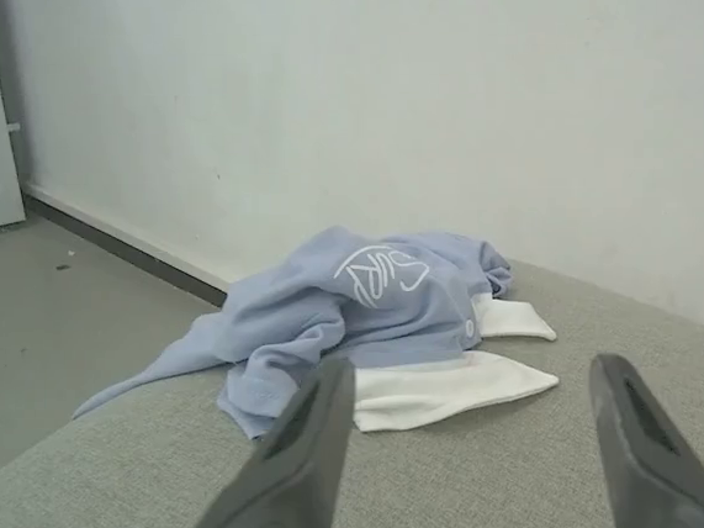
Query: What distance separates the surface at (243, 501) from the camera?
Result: 0.078 metres
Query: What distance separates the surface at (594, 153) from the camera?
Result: 0.656 metres
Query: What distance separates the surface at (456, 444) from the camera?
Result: 0.328 metres
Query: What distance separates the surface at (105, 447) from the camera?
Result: 0.352 metres
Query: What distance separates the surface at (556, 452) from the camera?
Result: 0.315 metres
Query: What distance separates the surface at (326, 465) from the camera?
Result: 0.088 metres
